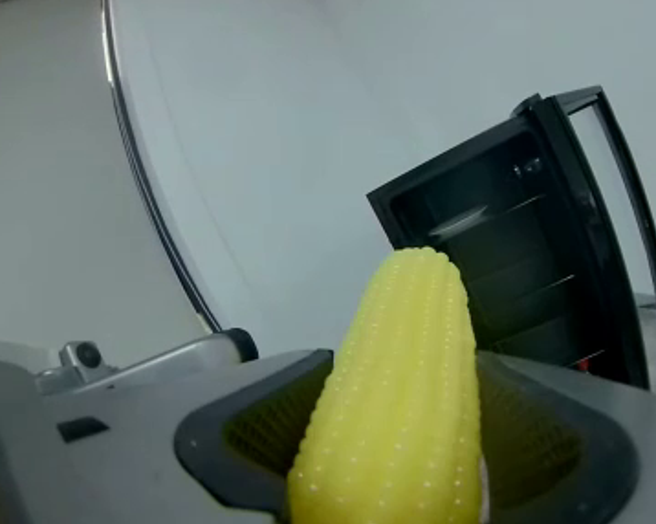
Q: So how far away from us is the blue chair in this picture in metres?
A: no blue chair visible
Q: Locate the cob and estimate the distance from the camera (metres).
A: (393, 444), 0.09 meters
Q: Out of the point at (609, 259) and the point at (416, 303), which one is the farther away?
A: the point at (609, 259)
